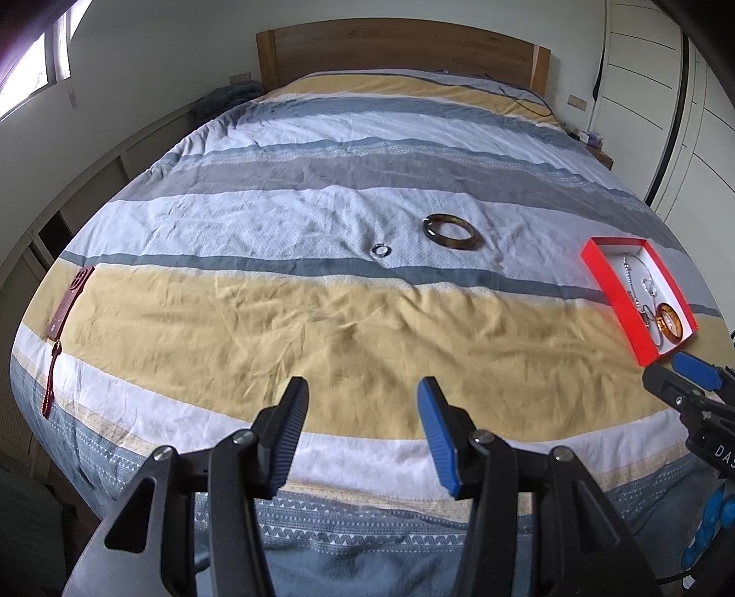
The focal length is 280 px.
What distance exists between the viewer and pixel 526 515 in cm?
14.3

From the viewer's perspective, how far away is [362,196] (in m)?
0.402

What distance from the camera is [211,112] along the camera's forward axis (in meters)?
1.253

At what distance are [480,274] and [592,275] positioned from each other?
198 millimetres

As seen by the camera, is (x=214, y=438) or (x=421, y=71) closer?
(x=214, y=438)

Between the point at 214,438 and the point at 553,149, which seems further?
the point at 553,149

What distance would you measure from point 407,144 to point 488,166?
186 millimetres

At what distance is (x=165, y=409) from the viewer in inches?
8.11

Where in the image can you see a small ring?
(380,249)

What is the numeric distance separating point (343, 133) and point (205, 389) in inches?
26.17

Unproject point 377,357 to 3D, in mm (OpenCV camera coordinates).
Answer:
(12, 42, 244)

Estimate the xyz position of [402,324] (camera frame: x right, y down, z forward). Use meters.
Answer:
(0.036, 0.015, 0.265)

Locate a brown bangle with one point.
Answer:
(453, 232)

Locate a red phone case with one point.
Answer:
[69,299]

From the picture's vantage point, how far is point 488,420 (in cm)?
20.6

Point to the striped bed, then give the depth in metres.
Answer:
(322, 322), 0.269 metres

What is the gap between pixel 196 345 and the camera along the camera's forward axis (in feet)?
0.834

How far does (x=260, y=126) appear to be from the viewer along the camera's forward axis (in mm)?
761

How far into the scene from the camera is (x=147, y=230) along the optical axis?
379 millimetres

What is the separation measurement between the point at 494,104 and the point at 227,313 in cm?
148.0
